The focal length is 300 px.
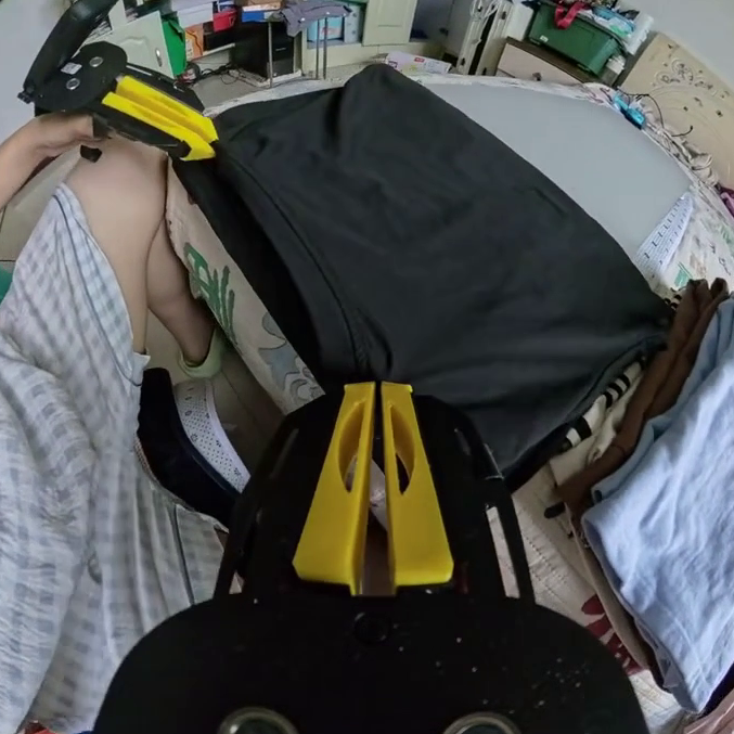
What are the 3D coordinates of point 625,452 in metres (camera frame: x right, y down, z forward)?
(0.234, 0.072, 0.209)

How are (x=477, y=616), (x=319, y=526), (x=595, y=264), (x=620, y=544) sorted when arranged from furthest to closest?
(x=595, y=264) → (x=620, y=544) → (x=319, y=526) → (x=477, y=616)

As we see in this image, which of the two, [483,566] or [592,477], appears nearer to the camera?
[483,566]

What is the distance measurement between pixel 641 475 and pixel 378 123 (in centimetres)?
50.7

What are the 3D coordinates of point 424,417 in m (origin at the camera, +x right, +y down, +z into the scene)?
(0.019, 0.017, 0.100)

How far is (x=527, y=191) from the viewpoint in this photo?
0.350 meters

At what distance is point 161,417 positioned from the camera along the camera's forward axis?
44.3cm

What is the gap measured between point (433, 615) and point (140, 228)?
539 millimetres

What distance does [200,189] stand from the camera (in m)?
0.325

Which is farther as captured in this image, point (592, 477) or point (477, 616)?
point (592, 477)

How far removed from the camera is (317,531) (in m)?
0.064

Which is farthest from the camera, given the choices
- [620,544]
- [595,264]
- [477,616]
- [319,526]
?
[595,264]

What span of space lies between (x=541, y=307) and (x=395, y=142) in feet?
0.921

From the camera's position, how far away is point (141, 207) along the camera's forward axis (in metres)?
0.347

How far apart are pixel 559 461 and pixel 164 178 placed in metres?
0.644

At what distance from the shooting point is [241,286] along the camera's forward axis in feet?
1.200

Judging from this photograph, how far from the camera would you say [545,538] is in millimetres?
227

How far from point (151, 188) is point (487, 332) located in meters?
0.503

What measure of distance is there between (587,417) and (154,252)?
2.135ft

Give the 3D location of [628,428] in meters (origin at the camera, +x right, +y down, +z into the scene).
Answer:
(0.251, 0.054, 0.225)

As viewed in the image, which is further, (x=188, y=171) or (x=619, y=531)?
(x=188, y=171)

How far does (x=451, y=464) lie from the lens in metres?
0.081

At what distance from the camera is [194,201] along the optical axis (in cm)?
34.4
